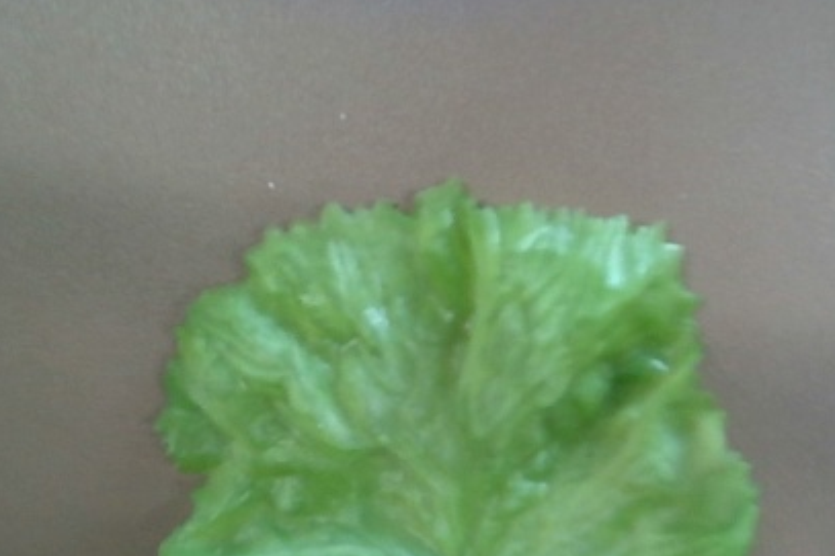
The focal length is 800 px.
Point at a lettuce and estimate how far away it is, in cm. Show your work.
Position in the image: (452, 509)
Opposite edges: (193, 509), (756, 509)
Span in pixels = 756 - 193 = 563 px
Actual span ≈ 11.2 cm
Depth = focal length * actual span / span in pixels = 800 * 11.2 / 563 = 15.9 cm
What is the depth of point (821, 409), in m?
0.172
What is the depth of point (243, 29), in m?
0.151
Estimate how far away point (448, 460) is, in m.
0.160
